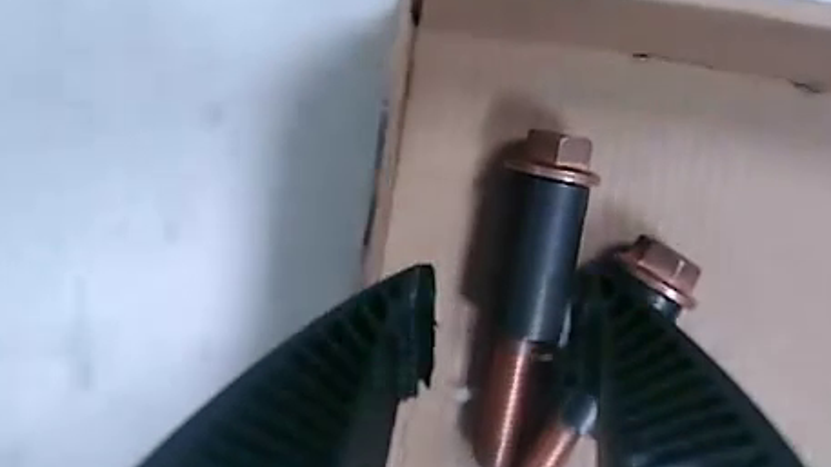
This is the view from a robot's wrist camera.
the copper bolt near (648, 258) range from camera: 0.18 m
